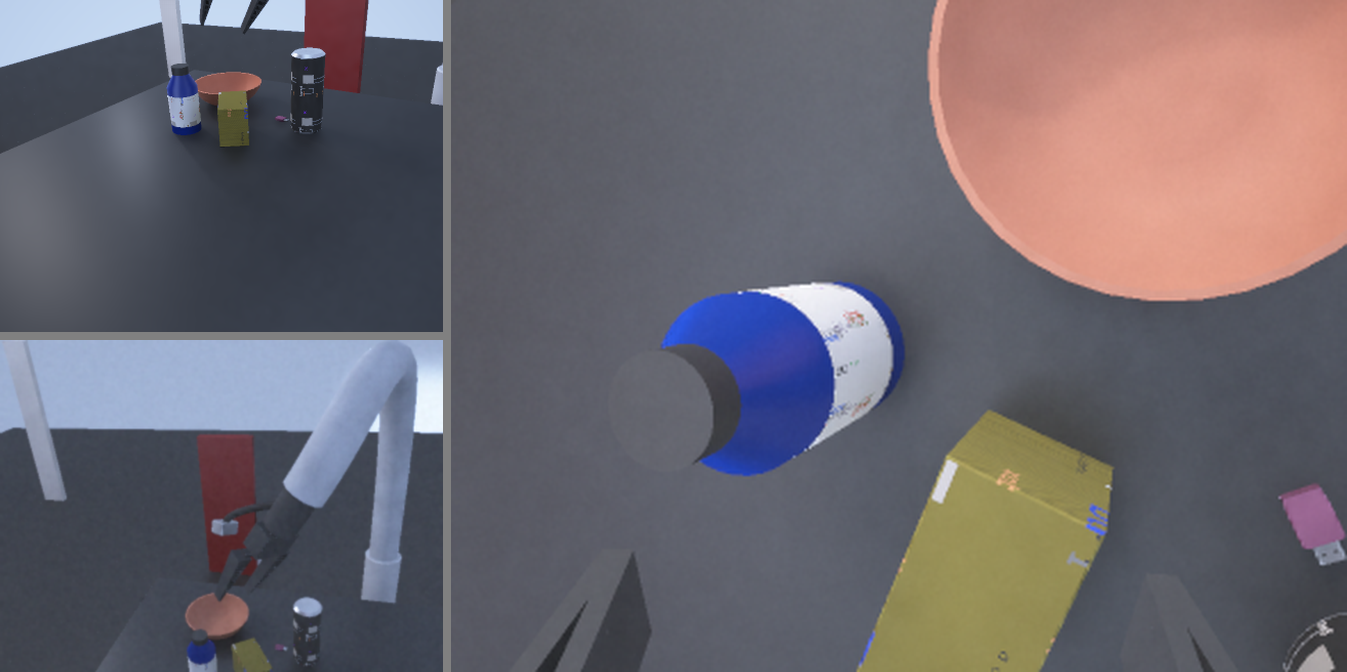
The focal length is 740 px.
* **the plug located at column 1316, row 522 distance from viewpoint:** 9.5 inches.
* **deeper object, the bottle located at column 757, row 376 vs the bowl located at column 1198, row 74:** The bowl.
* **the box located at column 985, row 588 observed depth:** 8.4 inches.
